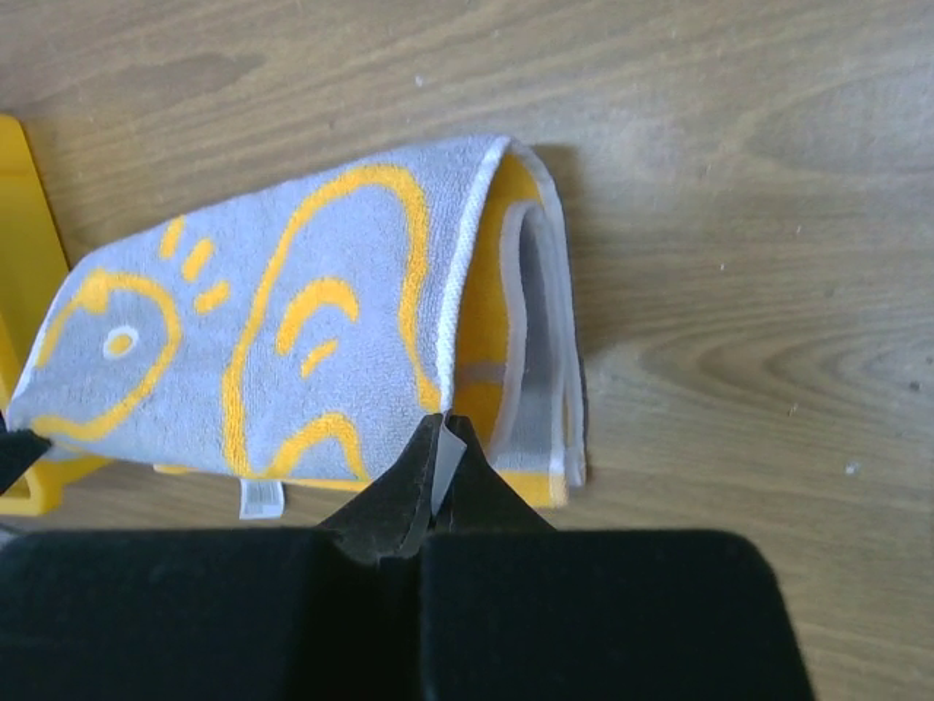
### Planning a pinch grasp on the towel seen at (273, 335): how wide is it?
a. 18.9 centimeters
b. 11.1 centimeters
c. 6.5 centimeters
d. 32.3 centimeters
b

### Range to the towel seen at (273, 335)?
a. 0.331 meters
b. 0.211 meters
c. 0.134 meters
b

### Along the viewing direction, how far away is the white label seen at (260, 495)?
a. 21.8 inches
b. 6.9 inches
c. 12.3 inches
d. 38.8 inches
c

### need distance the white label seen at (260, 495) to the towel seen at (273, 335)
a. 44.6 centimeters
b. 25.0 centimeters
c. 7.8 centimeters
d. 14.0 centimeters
d

